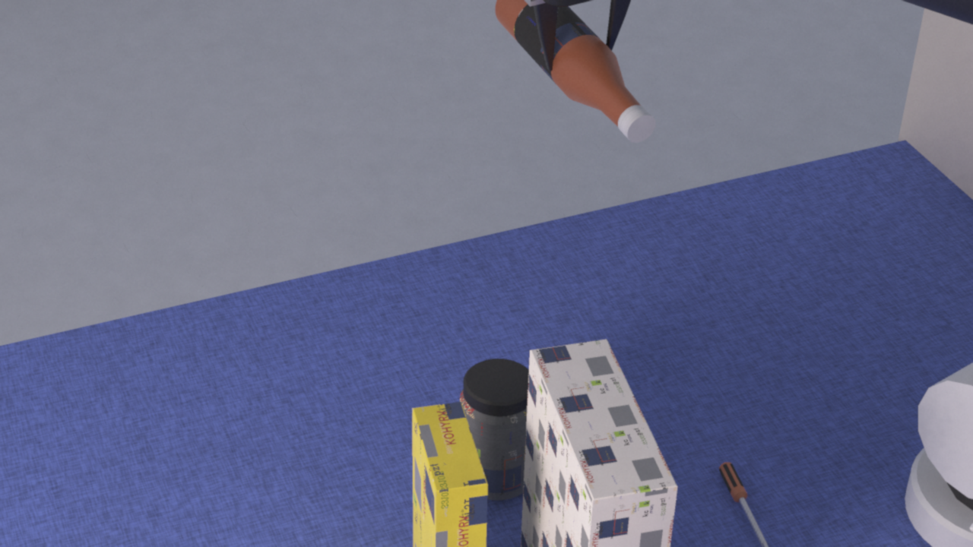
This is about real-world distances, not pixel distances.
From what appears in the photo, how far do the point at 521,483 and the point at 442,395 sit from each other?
145mm

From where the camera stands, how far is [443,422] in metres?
1.208

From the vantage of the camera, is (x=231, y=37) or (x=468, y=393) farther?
(x=231, y=37)

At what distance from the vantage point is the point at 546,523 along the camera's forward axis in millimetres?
1218

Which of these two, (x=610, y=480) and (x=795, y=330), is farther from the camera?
(x=795, y=330)

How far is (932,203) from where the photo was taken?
5.645 ft

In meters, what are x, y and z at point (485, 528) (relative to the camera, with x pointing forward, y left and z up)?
(1.185, 0.001, -0.181)

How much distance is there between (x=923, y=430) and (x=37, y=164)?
2.333 metres

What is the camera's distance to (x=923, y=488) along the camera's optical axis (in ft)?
4.387

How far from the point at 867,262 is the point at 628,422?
0.581 metres

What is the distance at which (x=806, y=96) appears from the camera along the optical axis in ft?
11.598

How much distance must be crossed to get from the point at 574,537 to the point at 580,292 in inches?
18.76

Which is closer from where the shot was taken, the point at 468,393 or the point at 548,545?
the point at 548,545

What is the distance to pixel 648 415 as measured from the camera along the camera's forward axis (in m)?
1.452

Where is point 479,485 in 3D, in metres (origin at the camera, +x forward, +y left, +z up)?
(1.158, 0.005, -0.147)

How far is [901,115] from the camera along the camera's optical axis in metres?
3.482

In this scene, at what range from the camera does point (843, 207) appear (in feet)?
5.620

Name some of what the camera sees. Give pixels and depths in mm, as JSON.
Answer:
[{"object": "bottle", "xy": [579, 66], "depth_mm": 1558}]
